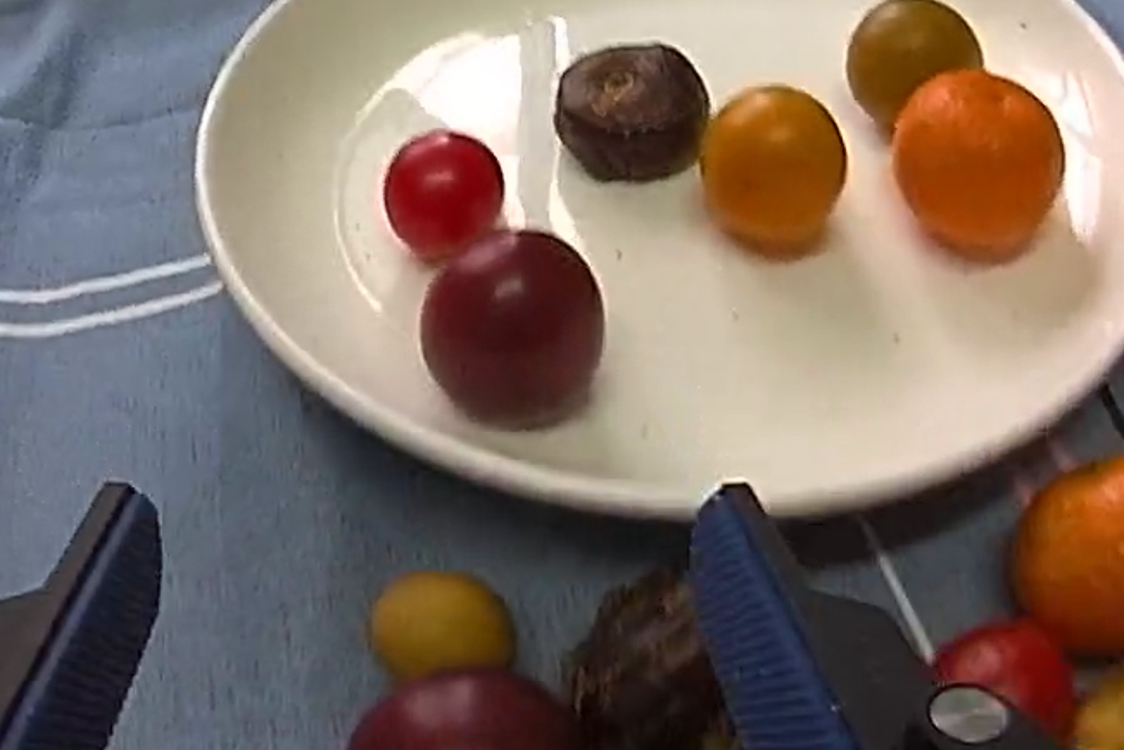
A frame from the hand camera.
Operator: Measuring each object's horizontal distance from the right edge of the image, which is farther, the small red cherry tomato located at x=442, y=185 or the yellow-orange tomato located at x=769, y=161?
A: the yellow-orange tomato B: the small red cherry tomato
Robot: B
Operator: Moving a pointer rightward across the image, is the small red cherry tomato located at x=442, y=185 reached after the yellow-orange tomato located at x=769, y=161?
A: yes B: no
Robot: B
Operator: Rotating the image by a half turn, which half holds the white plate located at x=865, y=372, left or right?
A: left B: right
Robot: A
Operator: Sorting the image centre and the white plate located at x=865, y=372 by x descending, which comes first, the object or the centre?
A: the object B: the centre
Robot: A
